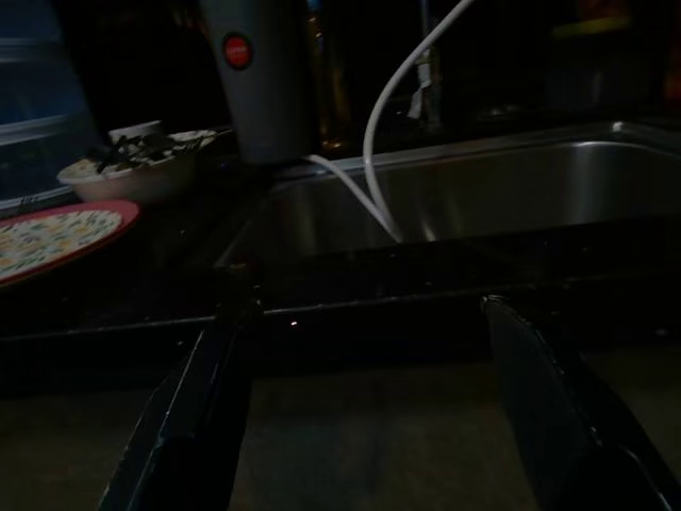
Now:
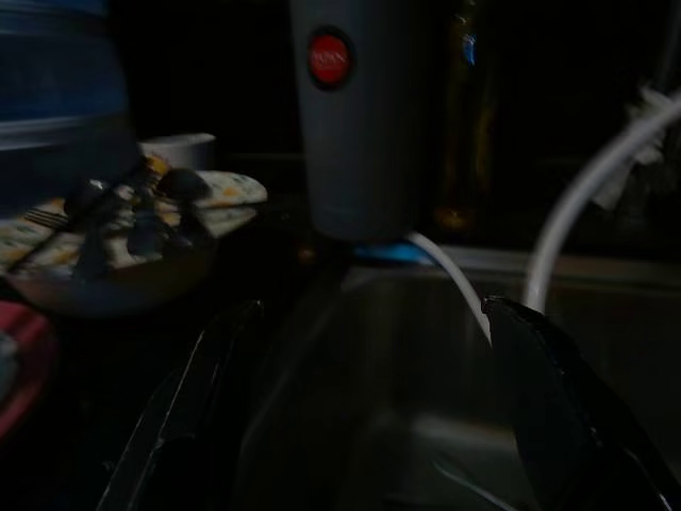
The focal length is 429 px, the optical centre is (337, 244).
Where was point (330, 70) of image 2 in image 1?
[239, 57]
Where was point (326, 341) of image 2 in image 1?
[269, 215]
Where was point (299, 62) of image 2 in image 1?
[218, 55]
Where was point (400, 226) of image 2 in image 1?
[299, 150]
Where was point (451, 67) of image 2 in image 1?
[311, 49]
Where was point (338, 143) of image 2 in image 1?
[252, 101]
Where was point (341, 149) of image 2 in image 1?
[254, 105]
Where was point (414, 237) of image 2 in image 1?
[310, 157]
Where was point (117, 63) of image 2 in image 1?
[74, 78]
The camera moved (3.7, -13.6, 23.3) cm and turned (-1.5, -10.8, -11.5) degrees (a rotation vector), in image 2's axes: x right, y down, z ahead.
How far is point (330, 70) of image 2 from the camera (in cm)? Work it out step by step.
Same point in image 1: (239, 57)
Lens distortion: small
Without the rotation = (239, 57) rotated by (1.5, 10.8, 11.5) degrees = (360, 39)
Shift in y = 39 - 70 = -31 px
Pixels from centre = 39 - 244 = -205 px
Depth = (focal length * move down - pixels from centre * move ahead) / shift = (429 * (-13.6) - (-205) * 23.3) / (-31) = (-5834.4 - (-4776.5)) / (-31) = -1057.9 / (-31) = 34.1 cm
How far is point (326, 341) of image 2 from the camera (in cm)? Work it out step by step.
Same point in image 1: (269, 215)
Lens distortion: small
Without the rotation = (269, 215) rotated by (1.5, 10.8, 11.5) degrees = (358, 199)
Shift in y = 199 - 341 = -142 px
Pixels from centre = 199 - 244 = -45 px
Depth = (focal length * move down - pixels from centre * move ahead) / shift = (429 * (-13.6) - (-45) * 23.3) / (-142) = (-5834.4 - (-1048.5)) / (-142) = -4785.9 / (-142) = 33.7 cm
